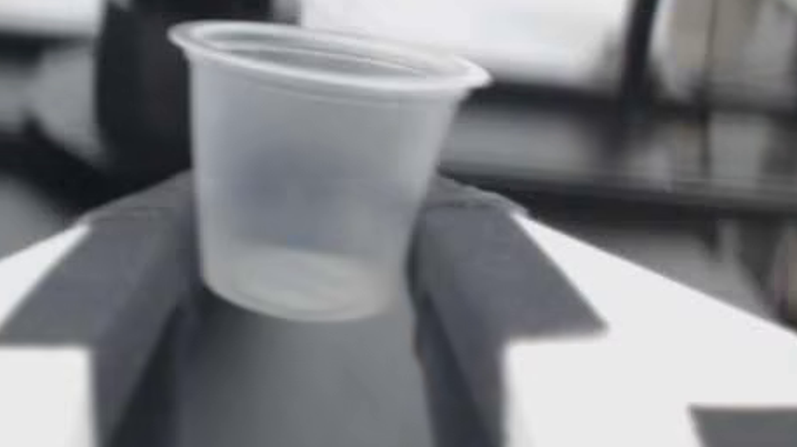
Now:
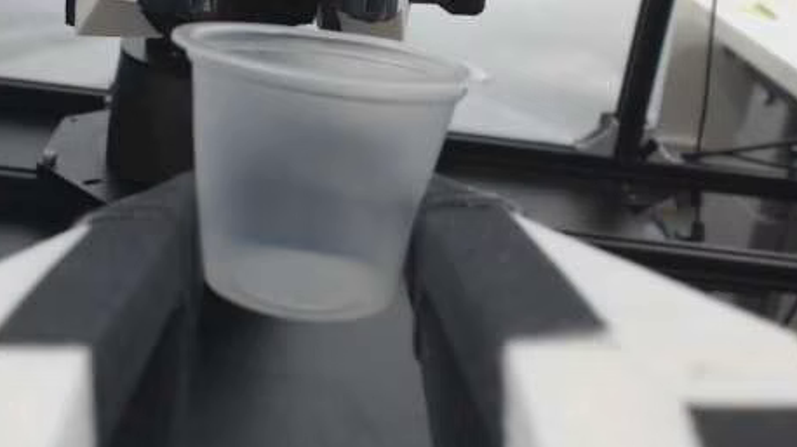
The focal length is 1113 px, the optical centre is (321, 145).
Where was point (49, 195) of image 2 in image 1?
[33, 148]
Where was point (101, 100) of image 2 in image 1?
[87, 42]
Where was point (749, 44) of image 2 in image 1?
out of view
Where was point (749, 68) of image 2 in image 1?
out of view
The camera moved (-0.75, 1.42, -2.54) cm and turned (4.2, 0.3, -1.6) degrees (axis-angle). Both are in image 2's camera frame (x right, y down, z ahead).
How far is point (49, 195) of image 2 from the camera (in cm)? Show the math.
In image 1: (33, 148)
Lens distortion: small
With the camera's turn undone = (33, 148) rotated by (-4.2, -0.3, 1.6) degrees = (25, 222)
Disparity in y = 222 - 195 = 27 px
Pixels from centre = 222 - 145 = 77 px
Depth = (focal length · move down - pixels from centre · move ahead) / disparity = (1113 · 1.42 - 77 · (-2.54)) / 27 = (1580.46 - (-195.58)) / 27 = 1776.04 / 27 = 65.8 cm
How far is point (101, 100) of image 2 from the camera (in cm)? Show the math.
In image 1: (87, 42)
Lens distortion: small
With the camera's turn undone = (87, 42) rotated by (-4.2, -0.3, 1.6) degrees = (84, 117)
Disparity in x = 84 - 101 = -17 px
Pixels from centre = 84 - 321 = -237 px
Depth = (focal length · move right - pixels from centre · move ahead) / disparity = (1113 · (-0.75) - (-237) · (-2.54)) / (-17) = (-834.75 - 601.98) / (-17) = -1436.73 / (-17) = 84.5 cm
